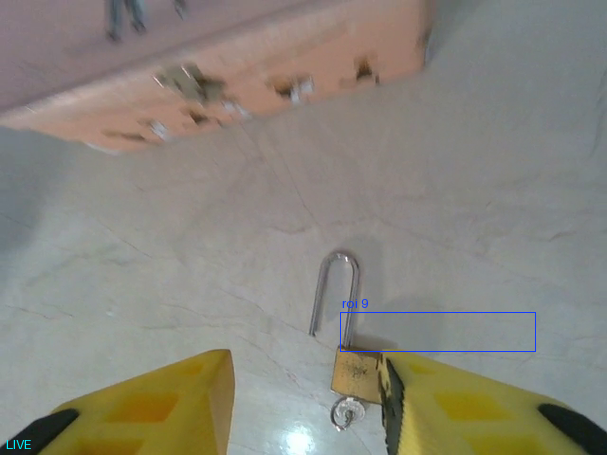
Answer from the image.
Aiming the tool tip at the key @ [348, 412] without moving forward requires 1.1 in right and 4.8 in down.
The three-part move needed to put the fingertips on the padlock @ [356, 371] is 1.2 in right, 3.5 in down and 3.2 in forward.
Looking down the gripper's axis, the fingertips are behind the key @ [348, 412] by 3.2 in.
